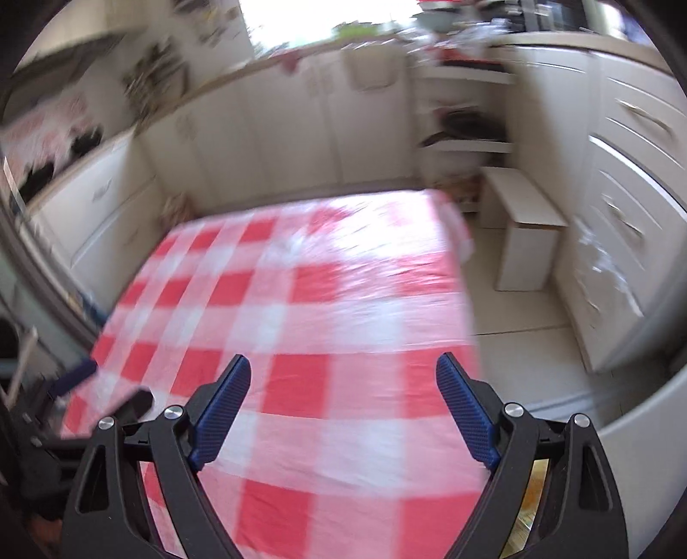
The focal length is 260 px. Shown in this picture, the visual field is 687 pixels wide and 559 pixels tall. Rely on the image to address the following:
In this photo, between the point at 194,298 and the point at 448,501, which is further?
the point at 194,298

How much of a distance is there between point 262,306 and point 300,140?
3.533 ft

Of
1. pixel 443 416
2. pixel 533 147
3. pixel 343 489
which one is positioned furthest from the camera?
pixel 533 147

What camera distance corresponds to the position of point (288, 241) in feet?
1.11

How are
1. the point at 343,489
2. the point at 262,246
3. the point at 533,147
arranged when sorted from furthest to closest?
the point at 533,147, the point at 262,246, the point at 343,489

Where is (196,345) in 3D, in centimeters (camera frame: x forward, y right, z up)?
(24.6, -15.7, -6.1)

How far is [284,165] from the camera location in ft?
3.88

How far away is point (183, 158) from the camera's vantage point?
1144 mm

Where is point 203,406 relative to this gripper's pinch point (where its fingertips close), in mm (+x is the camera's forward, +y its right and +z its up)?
(-56, -48, -3)

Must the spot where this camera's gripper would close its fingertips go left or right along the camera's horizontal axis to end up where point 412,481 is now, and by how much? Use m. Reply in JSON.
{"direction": "right", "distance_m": 0.043}

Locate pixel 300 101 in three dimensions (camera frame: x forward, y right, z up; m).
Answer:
(0.930, -0.188, 0.812)

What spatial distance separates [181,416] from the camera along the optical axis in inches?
2.55

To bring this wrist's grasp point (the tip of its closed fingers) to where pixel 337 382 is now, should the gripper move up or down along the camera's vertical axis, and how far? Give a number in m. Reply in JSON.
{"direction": "down", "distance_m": 0.036}

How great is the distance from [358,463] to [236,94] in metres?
1.36

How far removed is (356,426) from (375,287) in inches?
5.27

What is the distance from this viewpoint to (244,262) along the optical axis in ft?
1.08

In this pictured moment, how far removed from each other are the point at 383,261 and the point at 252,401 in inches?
7.40

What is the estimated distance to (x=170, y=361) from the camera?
23.5 cm

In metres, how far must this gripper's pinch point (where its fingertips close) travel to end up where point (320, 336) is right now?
0.10

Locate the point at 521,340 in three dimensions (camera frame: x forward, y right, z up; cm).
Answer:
(59.7, 48.9, -14.4)

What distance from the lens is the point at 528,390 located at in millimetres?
502

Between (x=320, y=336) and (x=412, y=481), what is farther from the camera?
(x=320, y=336)

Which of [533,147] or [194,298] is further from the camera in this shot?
[533,147]

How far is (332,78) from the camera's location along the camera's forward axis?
0.84m

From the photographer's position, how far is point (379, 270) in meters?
0.27

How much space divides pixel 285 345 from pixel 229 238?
0.765 feet

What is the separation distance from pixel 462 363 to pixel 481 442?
12.5 centimetres
